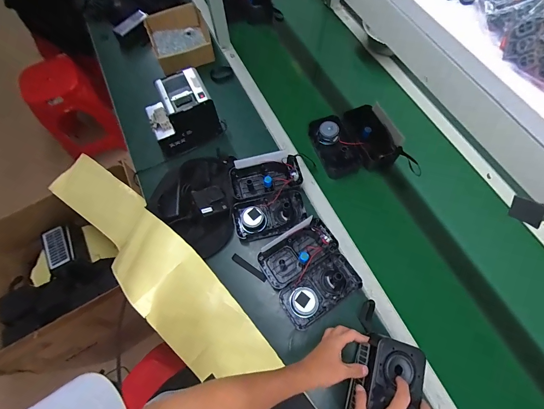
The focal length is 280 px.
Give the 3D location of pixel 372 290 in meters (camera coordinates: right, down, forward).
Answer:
(0.231, 0.198, 0.634)

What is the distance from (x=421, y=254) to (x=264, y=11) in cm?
95.5

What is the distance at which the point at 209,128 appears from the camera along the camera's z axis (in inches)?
29.50

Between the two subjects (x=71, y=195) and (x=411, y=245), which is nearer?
(x=411, y=245)

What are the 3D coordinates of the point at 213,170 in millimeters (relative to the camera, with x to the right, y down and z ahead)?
(-154, -88, 718)

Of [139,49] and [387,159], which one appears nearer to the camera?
[387,159]

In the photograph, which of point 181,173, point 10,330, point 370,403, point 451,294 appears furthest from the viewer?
point 10,330

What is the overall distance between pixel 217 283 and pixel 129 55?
78.2cm

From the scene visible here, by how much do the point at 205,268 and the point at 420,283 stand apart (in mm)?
472

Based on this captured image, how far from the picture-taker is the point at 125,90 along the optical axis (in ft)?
2.780

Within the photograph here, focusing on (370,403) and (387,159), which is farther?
(387,159)

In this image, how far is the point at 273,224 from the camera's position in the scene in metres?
0.706

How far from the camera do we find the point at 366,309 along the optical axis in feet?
1.951

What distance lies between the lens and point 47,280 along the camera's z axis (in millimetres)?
937

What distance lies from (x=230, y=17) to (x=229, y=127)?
43.9cm

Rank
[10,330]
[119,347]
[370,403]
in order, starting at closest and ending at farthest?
[370,403] < [10,330] < [119,347]

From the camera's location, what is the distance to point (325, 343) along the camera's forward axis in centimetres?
51.5

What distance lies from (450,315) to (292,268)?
0.340 meters

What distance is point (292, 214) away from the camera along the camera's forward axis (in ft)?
2.342

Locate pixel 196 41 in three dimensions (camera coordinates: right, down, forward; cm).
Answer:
(-25.5, -54.9, 93.2)

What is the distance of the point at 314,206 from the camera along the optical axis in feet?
2.379

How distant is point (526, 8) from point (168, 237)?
622 millimetres

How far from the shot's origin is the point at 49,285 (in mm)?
946
